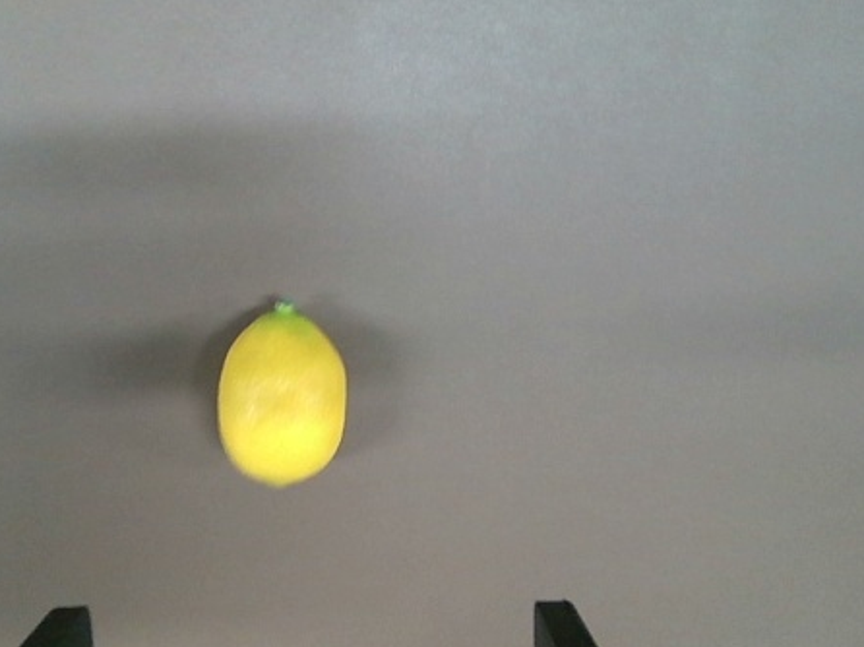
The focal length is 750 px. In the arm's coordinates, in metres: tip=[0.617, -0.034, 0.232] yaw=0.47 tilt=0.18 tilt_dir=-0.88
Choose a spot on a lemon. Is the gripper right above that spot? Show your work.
Lemon: at (285, 376)
Where the gripper would land: (319, 353)
Gap right in the image ≈ -0.016 m
Gap up in the image ≈ -0.007 m
Image right, in the arm's axes = (cos(yaw), sin(yaw)) = (cos(0.47), sin(0.47)) = (0.892, 0.453)
Image up, in the arm's axes = (-sin(yaw), cos(yaw)) = (-0.453, 0.892)
Move = gap right × image right + gap up × image up = -0.016 × (0.892, 0.453) + (-0.007) × (-0.453, 0.892) = (-0.011, -0.013) m
Goal = tip + move = (0.617, -0.034) + (-0.011, -0.013) = (0.606, -0.047) m
Length of the move = √((-0.011)² + (-0.013)²) = 0.017 m
Lined up (within 0.02 m)? 0.017 < 0.02, so yes
